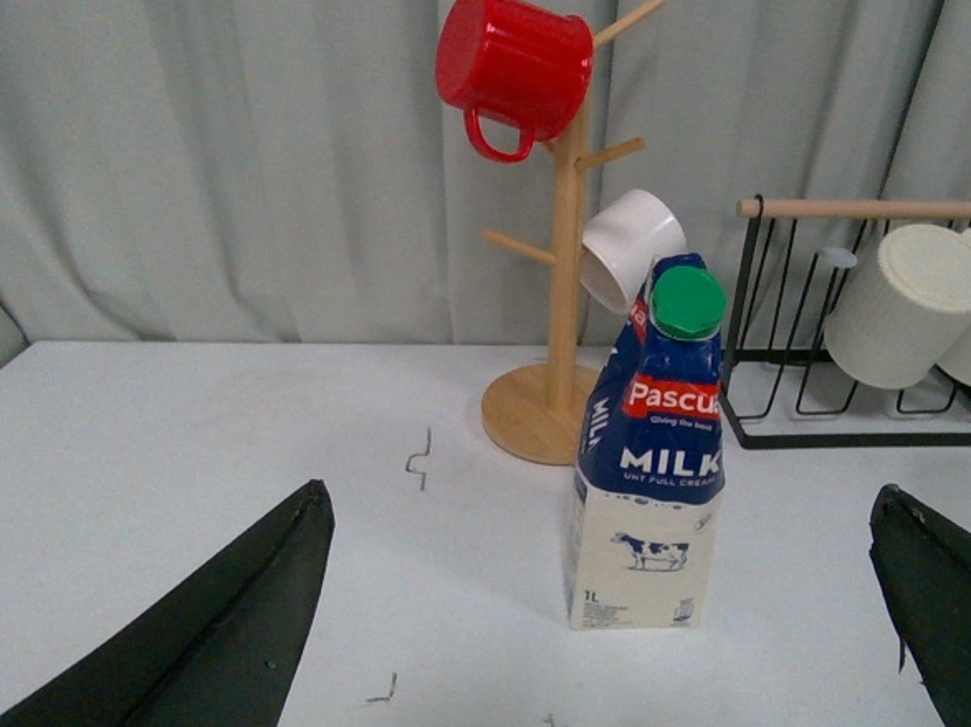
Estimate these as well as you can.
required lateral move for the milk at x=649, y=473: right
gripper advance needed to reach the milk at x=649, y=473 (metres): 0.153
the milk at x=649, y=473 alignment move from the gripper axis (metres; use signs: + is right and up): [0.045, -0.127]
